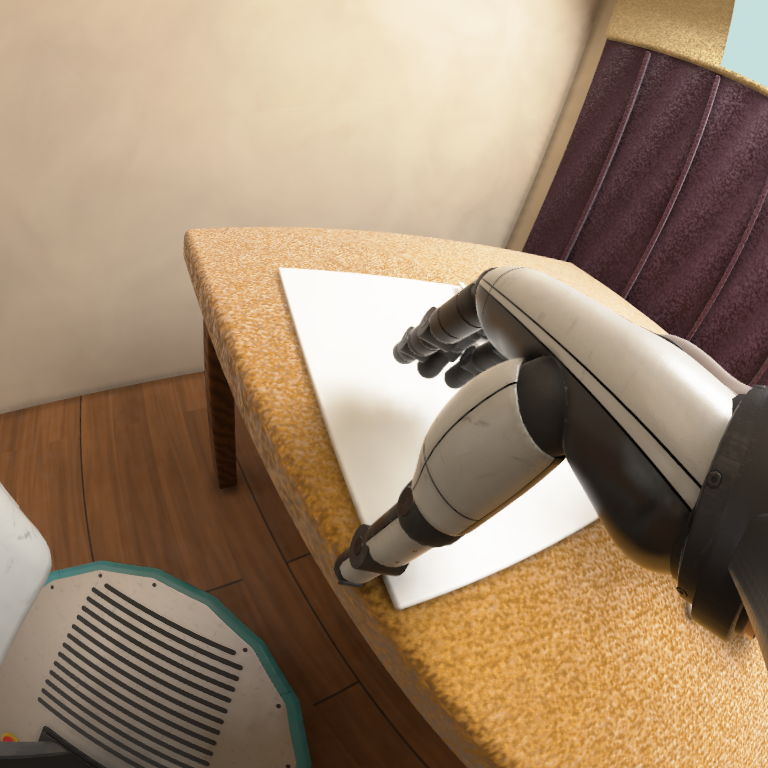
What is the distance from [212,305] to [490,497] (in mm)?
374

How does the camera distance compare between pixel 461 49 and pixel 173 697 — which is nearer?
pixel 173 697

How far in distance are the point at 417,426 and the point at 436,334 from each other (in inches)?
4.34

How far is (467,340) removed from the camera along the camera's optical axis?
0.832ft

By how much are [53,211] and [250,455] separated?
980 millimetres

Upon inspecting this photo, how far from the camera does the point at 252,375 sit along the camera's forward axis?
0.987ft

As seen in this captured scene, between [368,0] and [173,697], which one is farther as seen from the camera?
[368,0]

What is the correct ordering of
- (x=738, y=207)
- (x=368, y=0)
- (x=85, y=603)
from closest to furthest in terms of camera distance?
(x=85, y=603) < (x=368, y=0) < (x=738, y=207)

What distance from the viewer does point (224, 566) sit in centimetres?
79.0

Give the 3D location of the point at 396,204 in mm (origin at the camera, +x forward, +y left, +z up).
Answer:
(1299, -49, 710)

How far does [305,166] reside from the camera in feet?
3.277

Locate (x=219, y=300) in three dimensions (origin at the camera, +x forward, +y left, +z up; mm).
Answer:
(376, 189, 96)

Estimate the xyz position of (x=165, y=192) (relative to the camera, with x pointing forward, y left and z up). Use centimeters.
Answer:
(80.0, 63.0, 55.2)

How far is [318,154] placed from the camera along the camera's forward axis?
99.1 cm

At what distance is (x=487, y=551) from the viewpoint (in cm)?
22.3

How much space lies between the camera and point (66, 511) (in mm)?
699

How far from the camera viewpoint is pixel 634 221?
1195 millimetres

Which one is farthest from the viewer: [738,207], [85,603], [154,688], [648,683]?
[738,207]

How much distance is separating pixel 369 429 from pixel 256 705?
53.8 cm

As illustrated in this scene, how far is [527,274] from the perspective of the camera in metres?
0.131

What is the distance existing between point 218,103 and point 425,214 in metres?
0.951

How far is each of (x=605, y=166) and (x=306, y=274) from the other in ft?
5.121

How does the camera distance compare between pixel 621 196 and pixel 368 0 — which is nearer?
pixel 368 0
